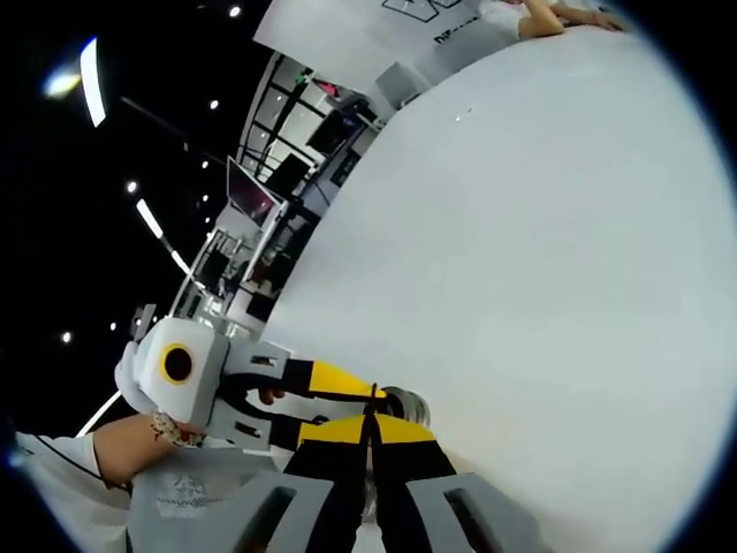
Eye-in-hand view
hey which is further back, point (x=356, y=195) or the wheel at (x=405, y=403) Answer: Point (x=356, y=195).
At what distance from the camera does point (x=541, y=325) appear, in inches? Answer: Roughly 4.1 in.
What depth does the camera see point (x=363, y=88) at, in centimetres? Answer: 164.8 cm or so.
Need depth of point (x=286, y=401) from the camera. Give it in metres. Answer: Estimated at 0.283 m.
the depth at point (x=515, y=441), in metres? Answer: Roughly 0.085 m from the viewpoint.
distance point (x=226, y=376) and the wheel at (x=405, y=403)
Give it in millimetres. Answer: roughly 129 mm
